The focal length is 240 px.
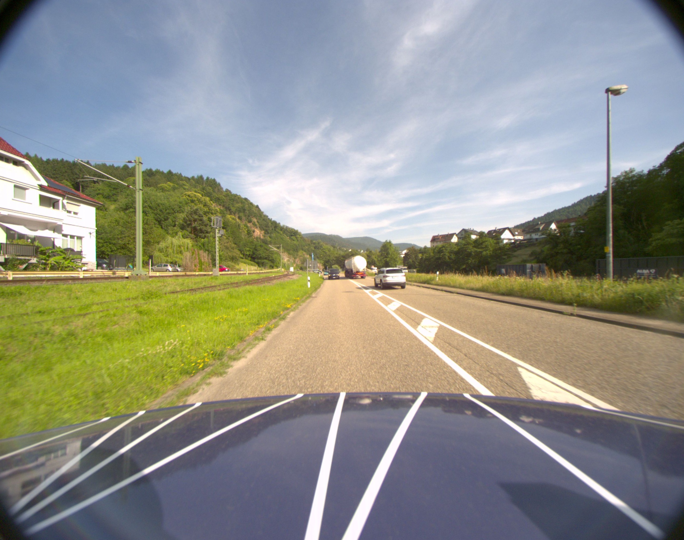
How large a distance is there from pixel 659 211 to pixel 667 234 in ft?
30.6

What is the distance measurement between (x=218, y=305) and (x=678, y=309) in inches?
538

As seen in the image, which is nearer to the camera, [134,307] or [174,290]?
[134,307]

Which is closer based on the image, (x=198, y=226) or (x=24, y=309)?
(x=24, y=309)

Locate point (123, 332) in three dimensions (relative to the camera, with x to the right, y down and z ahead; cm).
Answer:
(-523, 141, 571)

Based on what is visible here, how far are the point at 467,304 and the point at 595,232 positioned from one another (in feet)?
275

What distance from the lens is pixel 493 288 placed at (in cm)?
1272

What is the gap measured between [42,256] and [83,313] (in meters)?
22.9

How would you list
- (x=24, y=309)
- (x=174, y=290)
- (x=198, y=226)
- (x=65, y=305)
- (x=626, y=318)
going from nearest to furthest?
(x=626, y=318), (x=24, y=309), (x=65, y=305), (x=174, y=290), (x=198, y=226)

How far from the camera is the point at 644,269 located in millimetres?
19862

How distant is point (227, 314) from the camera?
8533 mm

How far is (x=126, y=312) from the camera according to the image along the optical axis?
283 inches

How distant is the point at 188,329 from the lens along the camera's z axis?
682 centimetres

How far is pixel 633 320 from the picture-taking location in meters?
6.21

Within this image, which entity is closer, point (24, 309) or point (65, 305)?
point (24, 309)

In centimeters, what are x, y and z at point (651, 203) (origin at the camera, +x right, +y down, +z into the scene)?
(7616, -1697, 5944)

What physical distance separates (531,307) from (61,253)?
3559cm

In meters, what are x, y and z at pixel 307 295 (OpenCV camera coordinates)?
(-2.30, 1.47, 15.29)

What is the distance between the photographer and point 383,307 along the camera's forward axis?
34.5ft

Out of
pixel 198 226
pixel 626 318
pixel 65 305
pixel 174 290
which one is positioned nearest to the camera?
pixel 626 318

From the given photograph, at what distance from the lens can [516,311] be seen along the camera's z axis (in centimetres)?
817

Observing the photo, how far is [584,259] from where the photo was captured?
2564 inches

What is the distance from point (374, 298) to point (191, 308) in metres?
8.87
